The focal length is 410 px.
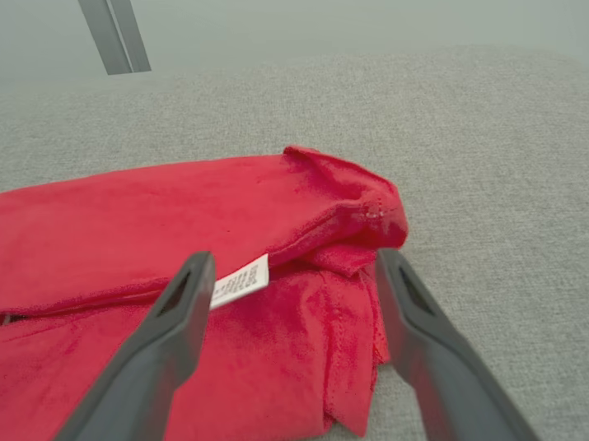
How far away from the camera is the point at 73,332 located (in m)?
0.16

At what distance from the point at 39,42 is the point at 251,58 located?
0.35 m

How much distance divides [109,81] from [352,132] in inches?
9.60

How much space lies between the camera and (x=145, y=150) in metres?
0.27

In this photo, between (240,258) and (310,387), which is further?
(240,258)

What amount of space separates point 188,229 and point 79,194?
0.07m

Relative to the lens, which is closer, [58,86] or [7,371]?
[7,371]

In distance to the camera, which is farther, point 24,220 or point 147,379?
point 24,220

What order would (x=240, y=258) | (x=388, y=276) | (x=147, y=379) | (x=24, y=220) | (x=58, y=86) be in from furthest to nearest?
(x=58, y=86), (x=24, y=220), (x=240, y=258), (x=388, y=276), (x=147, y=379)

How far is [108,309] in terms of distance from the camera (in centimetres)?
16.8

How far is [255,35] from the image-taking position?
66.6 centimetres

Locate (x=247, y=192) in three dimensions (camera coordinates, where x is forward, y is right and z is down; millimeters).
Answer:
(208, -24, -15)

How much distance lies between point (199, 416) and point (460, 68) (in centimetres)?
34.1

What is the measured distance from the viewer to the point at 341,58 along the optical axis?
1.232 feet

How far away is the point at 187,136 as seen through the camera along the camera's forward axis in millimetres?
279

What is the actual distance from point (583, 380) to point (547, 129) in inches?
7.14

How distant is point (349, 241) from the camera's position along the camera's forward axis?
0.17m

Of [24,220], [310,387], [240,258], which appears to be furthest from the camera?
[24,220]

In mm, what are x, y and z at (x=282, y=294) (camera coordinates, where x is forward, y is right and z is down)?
(165, -5, 30)

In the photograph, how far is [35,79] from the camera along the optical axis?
69.1 centimetres

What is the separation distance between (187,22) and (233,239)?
22.95 inches

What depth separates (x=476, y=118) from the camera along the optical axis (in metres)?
0.29

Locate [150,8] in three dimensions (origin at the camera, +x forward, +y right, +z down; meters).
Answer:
(0.627, -0.225, -0.331)
